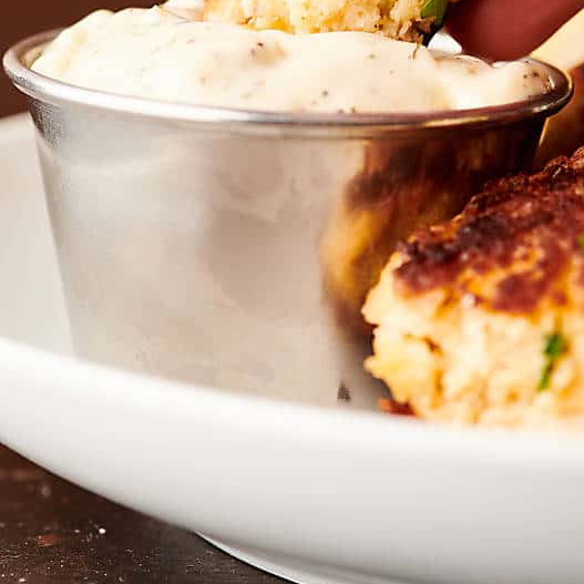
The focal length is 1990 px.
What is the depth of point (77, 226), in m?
0.225
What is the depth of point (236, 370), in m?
0.216
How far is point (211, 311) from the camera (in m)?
0.215
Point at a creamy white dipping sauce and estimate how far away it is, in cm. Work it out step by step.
Location: (272, 64)
Endpoints: (45, 51), (546, 86)
Size in the image = √((546 − 45)² + (86 − 51)²) = 502 px
True size ≈ 5.4 cm
Distance = focal length × true size ÷ size in the image = 1990 × 5.4 ÷ 502 = 21.4 cm
